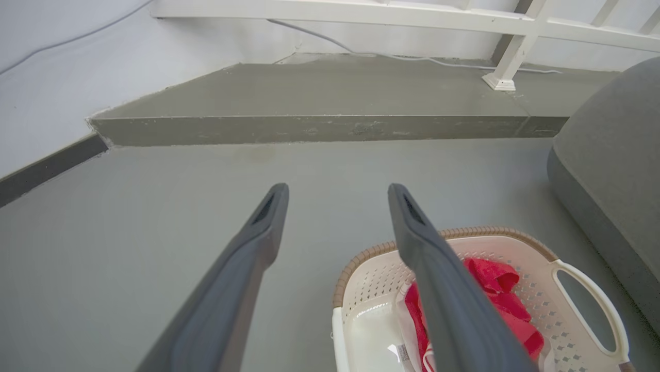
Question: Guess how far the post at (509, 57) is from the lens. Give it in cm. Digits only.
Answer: 67.0

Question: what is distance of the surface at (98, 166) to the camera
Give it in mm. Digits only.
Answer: 522

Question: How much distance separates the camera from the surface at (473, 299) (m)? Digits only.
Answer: 0.062

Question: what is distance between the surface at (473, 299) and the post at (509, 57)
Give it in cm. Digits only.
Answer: 84.1

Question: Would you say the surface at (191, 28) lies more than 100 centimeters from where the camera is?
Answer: no

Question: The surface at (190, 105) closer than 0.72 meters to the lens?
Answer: yes

